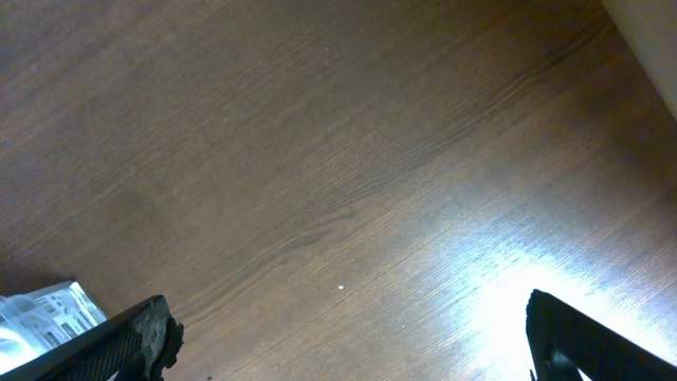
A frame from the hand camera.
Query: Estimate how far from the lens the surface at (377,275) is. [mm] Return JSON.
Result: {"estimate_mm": 388}
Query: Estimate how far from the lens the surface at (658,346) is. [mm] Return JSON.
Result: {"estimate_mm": 398}
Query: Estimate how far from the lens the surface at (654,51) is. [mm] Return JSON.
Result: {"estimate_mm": 368}
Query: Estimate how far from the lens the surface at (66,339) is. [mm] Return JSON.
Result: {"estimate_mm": 324}
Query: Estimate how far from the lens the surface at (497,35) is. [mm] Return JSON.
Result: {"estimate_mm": 385}
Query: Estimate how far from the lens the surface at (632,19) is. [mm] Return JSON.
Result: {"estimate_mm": 371}
